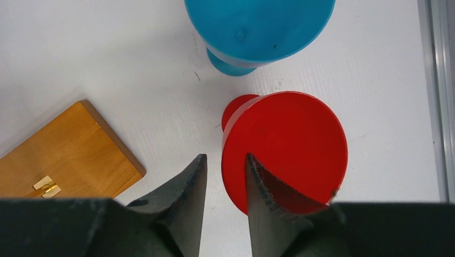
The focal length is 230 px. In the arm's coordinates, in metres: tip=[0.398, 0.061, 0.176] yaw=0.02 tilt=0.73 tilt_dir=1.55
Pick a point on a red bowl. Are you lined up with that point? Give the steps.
Red bowl: pixel (281, 127)
Going straight down, the gripper lands at: (225, 158)
Error right in the image ≈ 0.035 m
Error up in the image ≈ 0.020 m
Image right, in the arm's axes = (cos(yaw), sin(yaw)) = (cos(0.02), sin(0.02)) = (1.000, 0.020)
Image up, in the arm's axes = (-sin(yaw), cos(yaw)) = (-0.020, 1.000)
Move = error right · image right + error up · image up = 0.035 · (1.000, 0.020) + 0.020 · (-0.020, 1.000) = (0.035, 0.021) m
New position = tip + move = (0.398, 0.061) + (0.035, 0.021) = (0.433, 0.082) m
Distance to move = √(0.035² + 0.021²) = 0.041 m
Lined up (within 0.02 m)? 0.041 ≥ 0.02, so no
